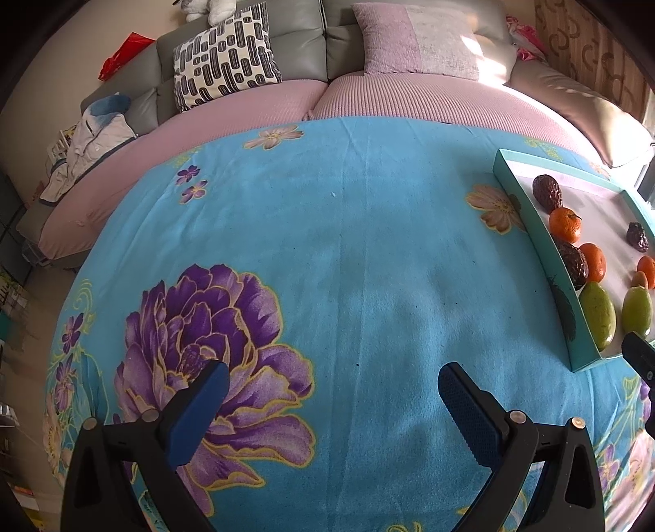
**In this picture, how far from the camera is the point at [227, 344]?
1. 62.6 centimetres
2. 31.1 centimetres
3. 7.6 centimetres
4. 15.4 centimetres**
4.

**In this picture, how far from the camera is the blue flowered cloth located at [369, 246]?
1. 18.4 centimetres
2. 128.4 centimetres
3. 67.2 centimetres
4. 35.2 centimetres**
1.

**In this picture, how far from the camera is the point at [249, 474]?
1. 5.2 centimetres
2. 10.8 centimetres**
2.

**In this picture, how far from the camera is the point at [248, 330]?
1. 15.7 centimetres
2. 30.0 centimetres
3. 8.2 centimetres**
1.

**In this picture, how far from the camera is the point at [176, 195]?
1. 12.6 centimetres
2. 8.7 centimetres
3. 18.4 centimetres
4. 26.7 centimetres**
4.

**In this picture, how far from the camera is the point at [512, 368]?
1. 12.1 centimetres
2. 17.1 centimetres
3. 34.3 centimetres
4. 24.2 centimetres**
1.

